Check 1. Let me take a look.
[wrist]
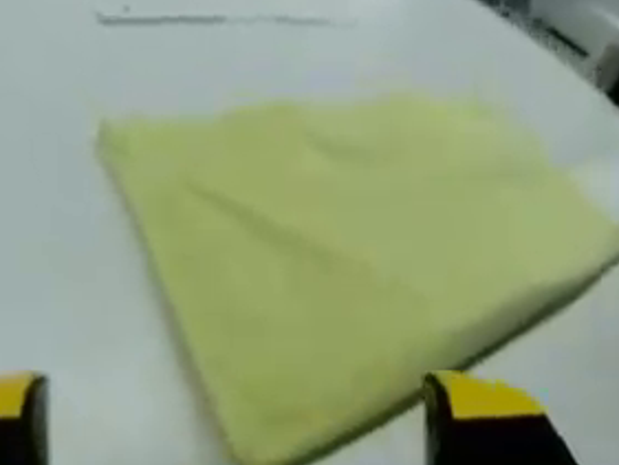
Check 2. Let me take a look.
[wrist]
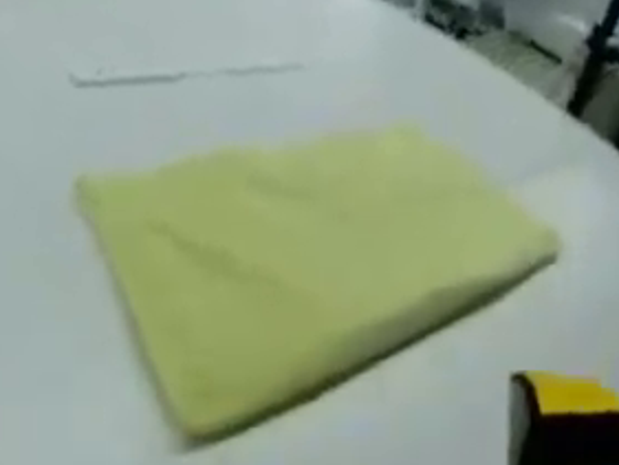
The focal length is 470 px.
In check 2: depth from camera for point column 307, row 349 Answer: It's about 26.9 cm away.
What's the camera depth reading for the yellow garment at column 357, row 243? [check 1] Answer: Approximately 26.3 cm.
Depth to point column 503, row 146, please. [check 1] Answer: Around 39.6 cm.
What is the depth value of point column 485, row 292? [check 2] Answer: It's 34.0 cm away.
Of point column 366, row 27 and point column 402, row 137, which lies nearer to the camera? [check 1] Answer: The closer one is point column 402, row 137.
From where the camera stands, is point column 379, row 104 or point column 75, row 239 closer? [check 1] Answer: Point column 75, row 239, I think.
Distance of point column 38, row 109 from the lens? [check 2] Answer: Its depth is about 39.3 cm.
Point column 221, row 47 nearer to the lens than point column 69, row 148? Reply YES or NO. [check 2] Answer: NO
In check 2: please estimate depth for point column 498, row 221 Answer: Estimated at 41.3 cm.
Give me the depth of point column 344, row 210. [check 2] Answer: About 37.3 cm from the camera.
